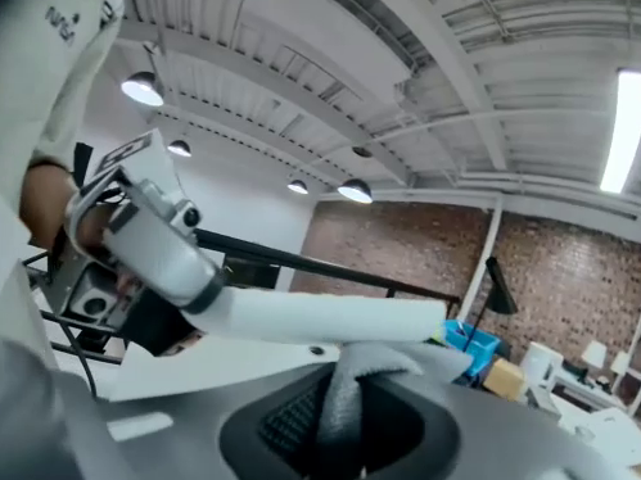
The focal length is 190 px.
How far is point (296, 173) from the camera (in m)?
5.474
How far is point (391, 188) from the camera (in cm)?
395.1
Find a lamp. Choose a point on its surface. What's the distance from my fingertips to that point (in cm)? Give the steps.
Where the fingertips would meet: at (335, 359), depth ≈ 10.7 cm
Lamp: at (356, 188), depth ≈ 247.6 cm
Forward = object depth − fingertip depth = 247.6 − 10.7 = 236.9 cm
Right of the fingertips ≈ 13.0 cm
Down from the fingertips ≈ -114.2 cm
Total distance = √(forward² + right² + down²) = √(236.9² + 13.0² + (-114.2)²) = 263.3 cm
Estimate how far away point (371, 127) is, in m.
2.444
